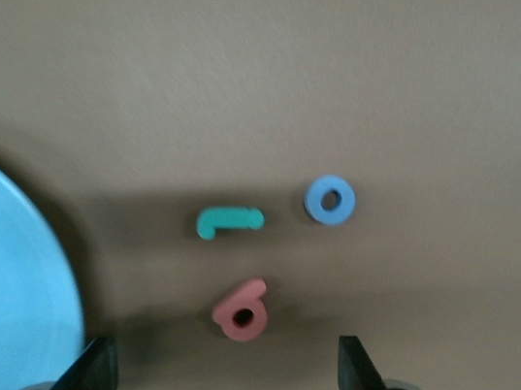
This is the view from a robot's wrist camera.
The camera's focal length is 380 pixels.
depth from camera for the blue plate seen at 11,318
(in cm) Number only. 18.2
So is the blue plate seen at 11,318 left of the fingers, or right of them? left
